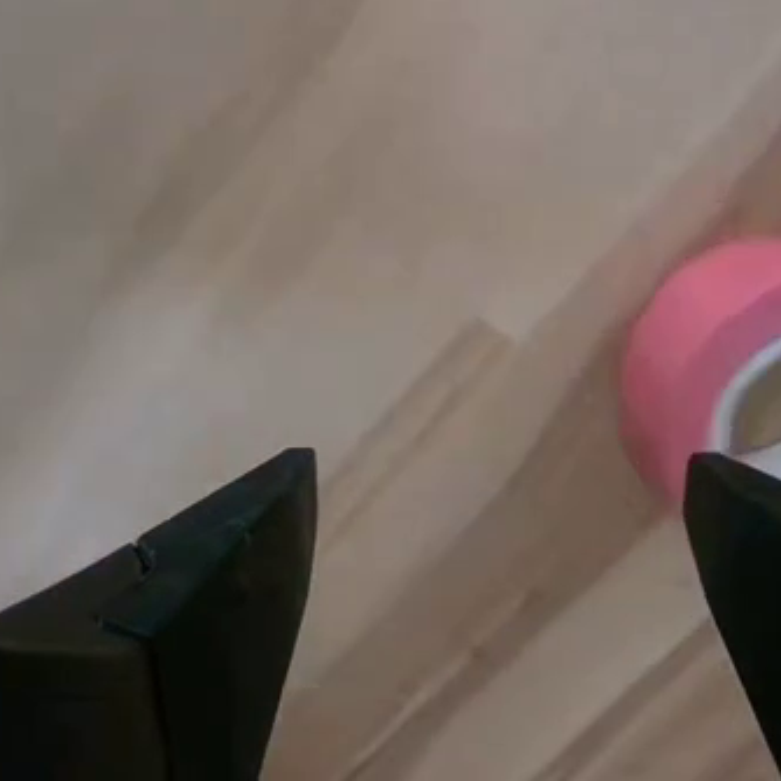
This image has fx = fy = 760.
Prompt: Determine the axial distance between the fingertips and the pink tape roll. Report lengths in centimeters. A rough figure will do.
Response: 4 cm

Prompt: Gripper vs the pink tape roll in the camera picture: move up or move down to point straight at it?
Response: up

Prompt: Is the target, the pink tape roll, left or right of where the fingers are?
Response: right

